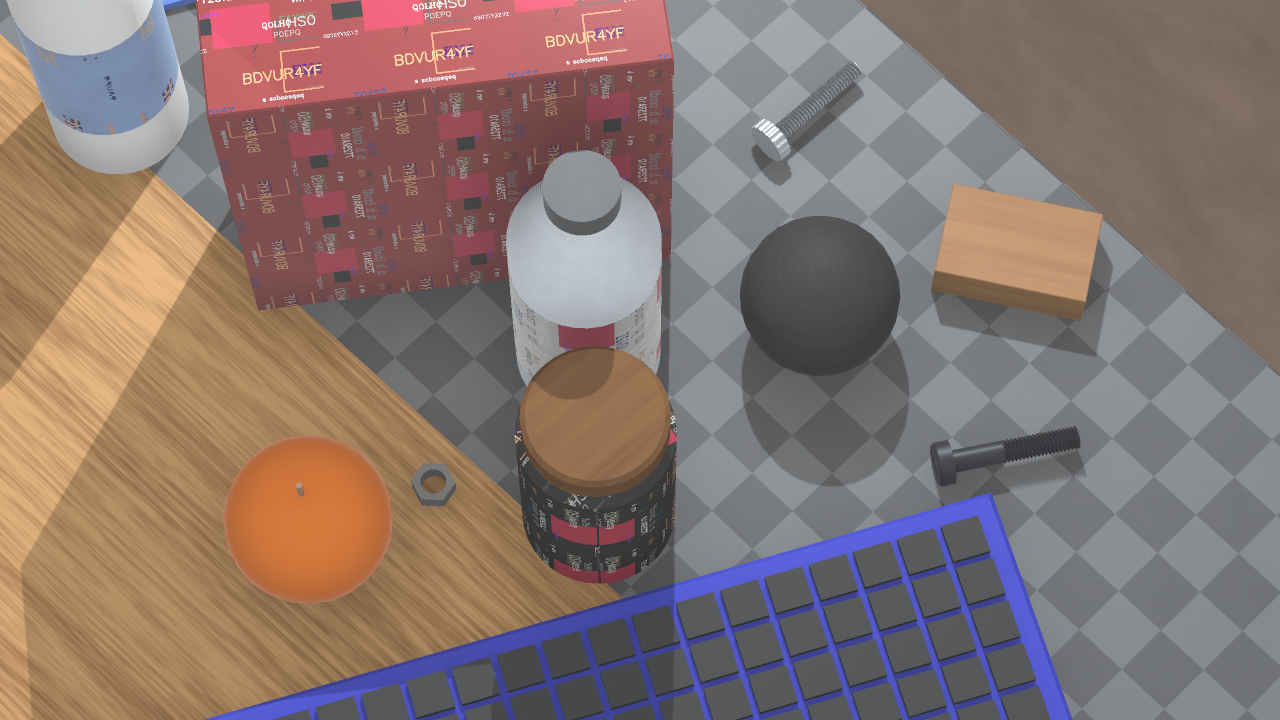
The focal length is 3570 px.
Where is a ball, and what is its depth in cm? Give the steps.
Location: (819, 295)
Opposite edges: (740, 296), (899, 296)
Span in pixels = 899 - 740 = 159 px
True span ≈ 6.5 cm
Distance = focal length · true span / span in pixels = 3570 · 6.5 / 159 = 145.9 cm
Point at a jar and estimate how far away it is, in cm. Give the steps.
Location: (596, 464)
Opposite edges: (517, 465), (675, 465)
Span in pixels = 675 - 517 = 158 px
True span ≈ 6.1 cm
Distance = focal length · true span / span in pixels = 3570 · 6.1 / 158 = 137.8 cm
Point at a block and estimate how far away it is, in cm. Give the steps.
Location: (1017, 252)
Opposite edges: (942, 237), (1092, 267)
Span in pixels = √((1092 - 942)² + (267 - 237)²) = 153 px
True span ≈ 6.4 cm
Distance = focal length · true span / span in pixels = 3570 · 6.4 / 153 = 149.3 cm
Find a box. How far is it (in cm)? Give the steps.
Location: (420, 129)
Opposite edges: (217, 156), (672, 110)
Span in pixels = √((672 - 217)² + (156 - 110)²) = 457 px
True span ≈ 17.7 cm
Distance = focal length · true span / span in pixels = 3570 · 17.7 / 457 = 138.3 cm
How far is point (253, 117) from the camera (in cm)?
134.7
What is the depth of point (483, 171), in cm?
142.0
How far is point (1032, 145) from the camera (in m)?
2.07
